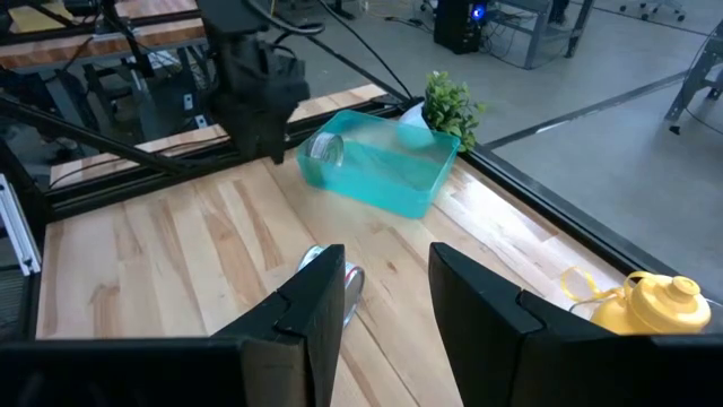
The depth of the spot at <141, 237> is 58 centimetres.
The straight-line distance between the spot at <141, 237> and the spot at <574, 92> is 327 centimetres.
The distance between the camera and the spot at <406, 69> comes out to 332 centimetres.
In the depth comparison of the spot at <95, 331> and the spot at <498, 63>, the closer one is the spot at <95, 331>.
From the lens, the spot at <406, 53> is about 361 centimetres away.
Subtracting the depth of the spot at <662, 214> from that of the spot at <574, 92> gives 108 centimetres.
